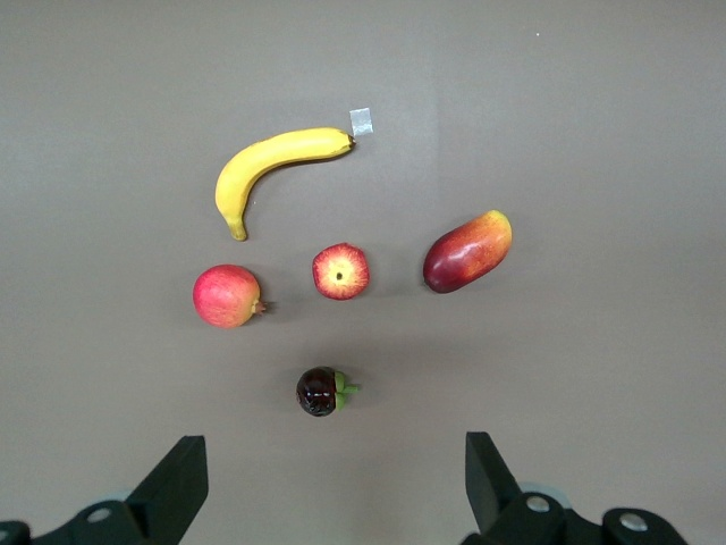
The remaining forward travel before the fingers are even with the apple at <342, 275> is 13.4 inches.
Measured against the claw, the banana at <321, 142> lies left.
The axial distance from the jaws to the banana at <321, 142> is 14.2 inches.
